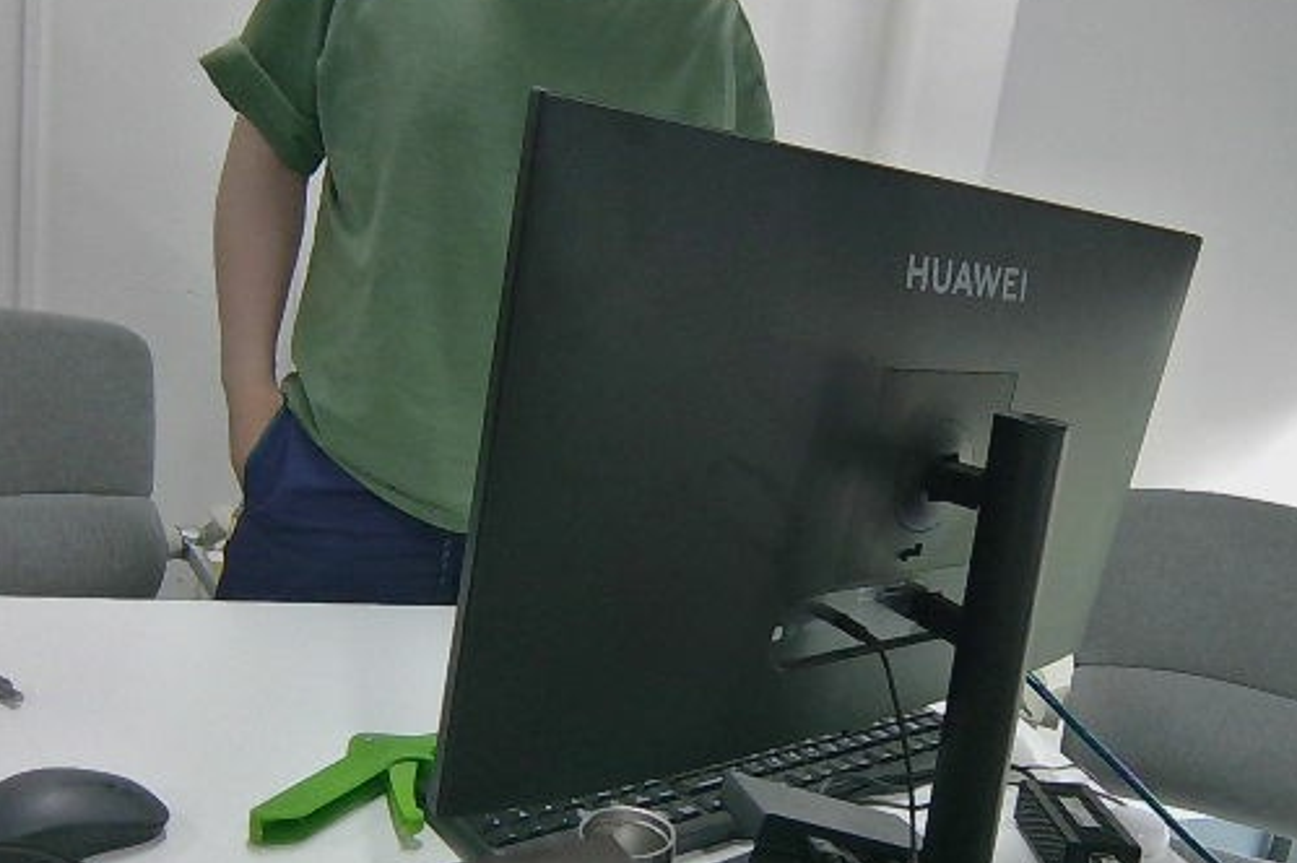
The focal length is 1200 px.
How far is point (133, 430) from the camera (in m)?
1.692
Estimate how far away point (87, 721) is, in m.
0.829
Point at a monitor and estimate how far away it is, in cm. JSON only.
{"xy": [755, 331], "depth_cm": 55.2}
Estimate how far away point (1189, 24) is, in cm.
187.0
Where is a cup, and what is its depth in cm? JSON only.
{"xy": [645, 838], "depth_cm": 72.2}
